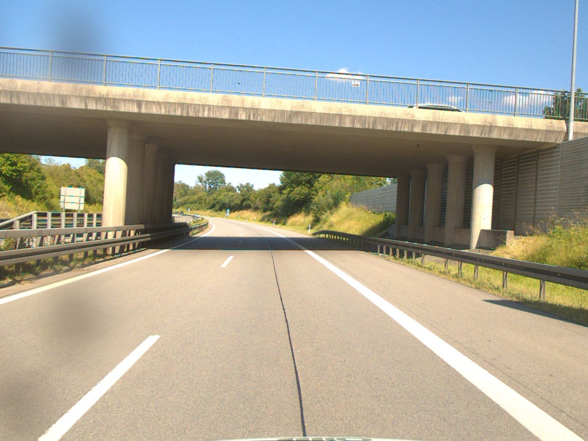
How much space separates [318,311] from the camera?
1015 centimetres

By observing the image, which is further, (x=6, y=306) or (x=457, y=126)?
(x=457, y=126)

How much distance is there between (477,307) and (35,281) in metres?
10.6

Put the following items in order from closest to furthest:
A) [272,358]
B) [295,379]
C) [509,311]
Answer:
[295,379] < [272,358] < [509,311]

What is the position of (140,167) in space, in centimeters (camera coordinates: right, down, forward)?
(-761, -249, 2936)

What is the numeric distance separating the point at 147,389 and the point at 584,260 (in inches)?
603

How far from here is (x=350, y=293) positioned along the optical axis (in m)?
12.8

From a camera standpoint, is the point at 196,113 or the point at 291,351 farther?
the point at 196,113

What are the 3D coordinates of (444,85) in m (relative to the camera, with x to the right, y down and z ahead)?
(6.23, -5.34, 24.57)

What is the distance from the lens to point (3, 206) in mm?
54295

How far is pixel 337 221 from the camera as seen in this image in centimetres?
6959

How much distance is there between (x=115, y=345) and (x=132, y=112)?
1754cm

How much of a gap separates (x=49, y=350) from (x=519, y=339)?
19.5 feet

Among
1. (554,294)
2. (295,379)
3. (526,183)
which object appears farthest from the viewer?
(526,183)

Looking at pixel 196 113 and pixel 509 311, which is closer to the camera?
pixel 509 311

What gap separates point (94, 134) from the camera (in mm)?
30005

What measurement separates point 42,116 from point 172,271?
1184cm

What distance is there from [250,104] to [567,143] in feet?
42.6

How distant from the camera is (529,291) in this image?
14.4 meters

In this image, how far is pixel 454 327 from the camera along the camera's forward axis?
28.5 feet

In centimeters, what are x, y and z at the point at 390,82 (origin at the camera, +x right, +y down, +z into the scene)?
(399, -542, 2441)

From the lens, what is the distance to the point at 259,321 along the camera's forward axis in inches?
357

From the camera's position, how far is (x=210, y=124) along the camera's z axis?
2549 cm
